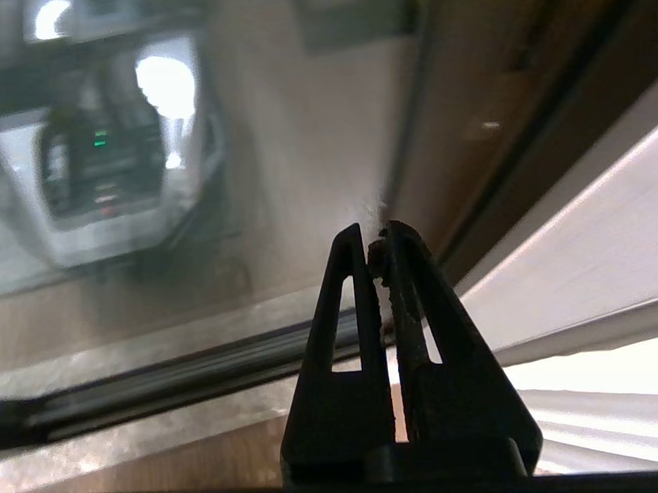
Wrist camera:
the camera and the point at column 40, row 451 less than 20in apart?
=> No
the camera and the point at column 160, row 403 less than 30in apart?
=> No
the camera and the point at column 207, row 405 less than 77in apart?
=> Yes
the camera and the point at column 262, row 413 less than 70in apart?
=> Yes
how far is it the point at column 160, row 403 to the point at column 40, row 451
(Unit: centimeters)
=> 29.3cm
